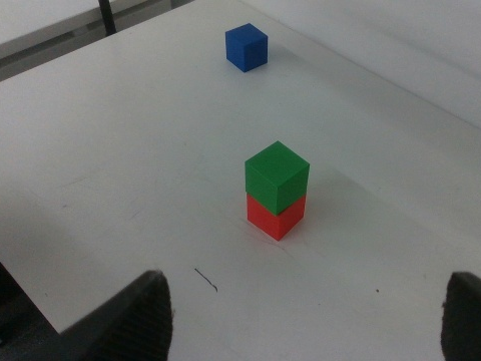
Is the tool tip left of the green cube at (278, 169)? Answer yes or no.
no
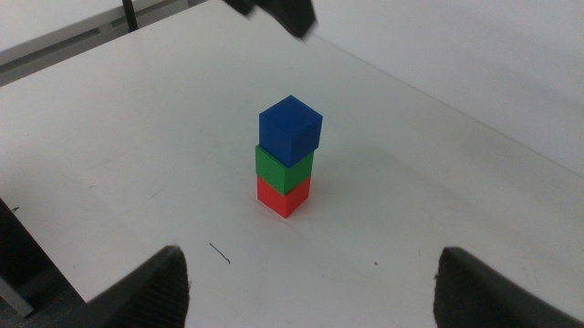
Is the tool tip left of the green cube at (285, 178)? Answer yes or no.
no
